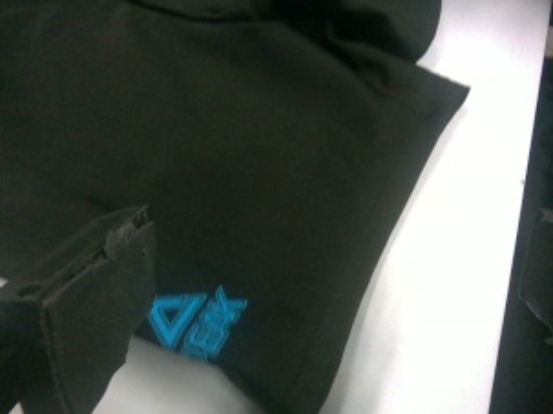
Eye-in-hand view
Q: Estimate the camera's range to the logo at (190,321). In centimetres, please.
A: 14 centimetres.
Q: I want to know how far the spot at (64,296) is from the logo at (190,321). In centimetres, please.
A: 8 centimetres.
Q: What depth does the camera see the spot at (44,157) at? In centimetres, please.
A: 18 centimetres.
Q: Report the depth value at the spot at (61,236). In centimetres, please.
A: 16 centimetres.
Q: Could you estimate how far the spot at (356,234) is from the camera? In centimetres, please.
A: 18 centimetres.
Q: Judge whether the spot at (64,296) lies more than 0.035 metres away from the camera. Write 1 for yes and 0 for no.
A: 1
